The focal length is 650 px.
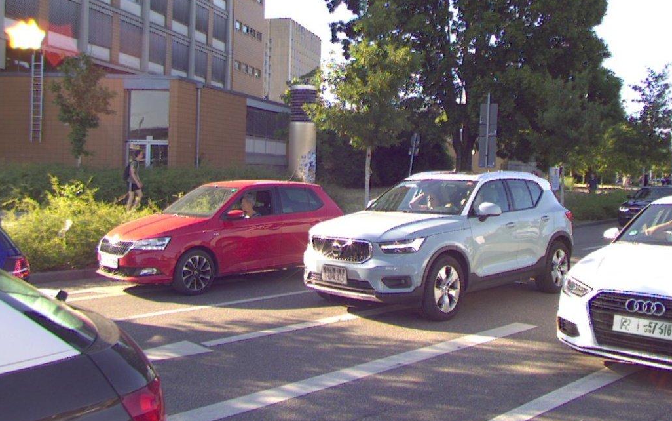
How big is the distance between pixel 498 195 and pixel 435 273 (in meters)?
2.04

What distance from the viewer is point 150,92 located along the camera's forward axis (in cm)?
2924

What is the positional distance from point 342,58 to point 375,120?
1.75 m

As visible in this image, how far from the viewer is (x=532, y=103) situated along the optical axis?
3729 cm

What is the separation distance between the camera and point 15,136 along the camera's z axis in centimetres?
2810

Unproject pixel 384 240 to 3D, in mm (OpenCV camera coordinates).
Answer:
(506, 311, 6959)

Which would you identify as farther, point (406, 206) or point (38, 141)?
point (38, 141)

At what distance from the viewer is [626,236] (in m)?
6.45

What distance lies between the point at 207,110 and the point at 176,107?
96.0 inches

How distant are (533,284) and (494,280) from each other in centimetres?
188

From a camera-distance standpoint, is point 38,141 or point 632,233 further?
point 38,141

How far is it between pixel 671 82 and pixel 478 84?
9.26 m

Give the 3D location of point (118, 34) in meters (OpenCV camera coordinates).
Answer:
(-14.45, -11.24, 42.15)

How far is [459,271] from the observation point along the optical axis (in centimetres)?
737

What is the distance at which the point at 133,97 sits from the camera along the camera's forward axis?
92.0 ft

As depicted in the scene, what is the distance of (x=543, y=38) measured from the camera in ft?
107

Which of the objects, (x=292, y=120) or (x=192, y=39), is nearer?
(x=292, y=120)

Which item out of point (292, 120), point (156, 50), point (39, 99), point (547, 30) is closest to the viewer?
point (292, 120)

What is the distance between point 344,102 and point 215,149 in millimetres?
15255

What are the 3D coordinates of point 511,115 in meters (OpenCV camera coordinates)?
(8.98, -4.68, 33.54)

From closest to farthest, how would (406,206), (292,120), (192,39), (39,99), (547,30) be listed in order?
1. (406,206)
2. (292,120)
3. (39,99)
4. (547,30)
5. (192,39)

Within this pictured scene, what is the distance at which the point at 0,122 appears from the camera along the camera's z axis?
28.1 m

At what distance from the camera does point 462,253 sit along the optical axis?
7.48m
